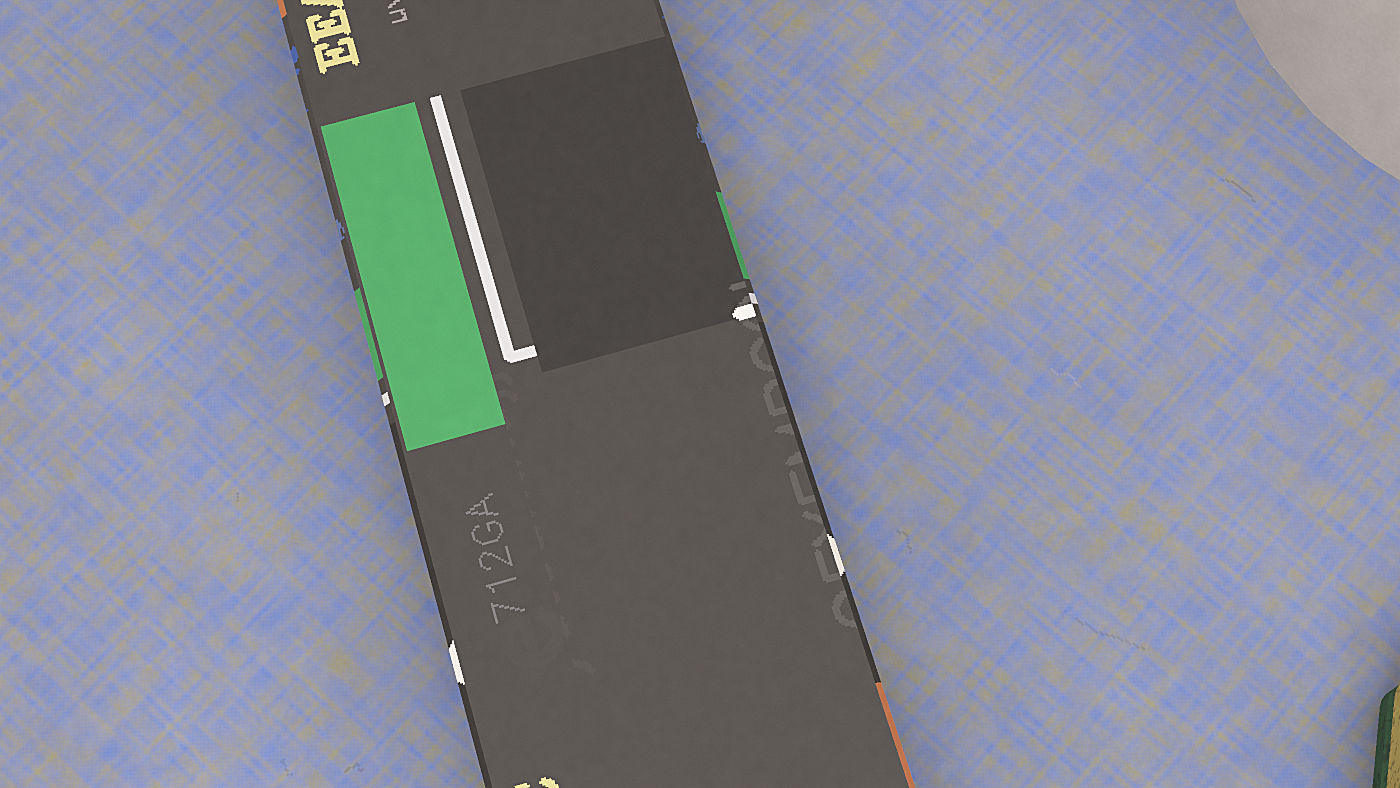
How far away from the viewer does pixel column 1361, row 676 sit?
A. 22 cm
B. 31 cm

B.

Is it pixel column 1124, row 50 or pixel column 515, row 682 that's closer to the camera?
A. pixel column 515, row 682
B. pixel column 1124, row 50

A.

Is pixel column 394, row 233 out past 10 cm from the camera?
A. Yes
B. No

A.

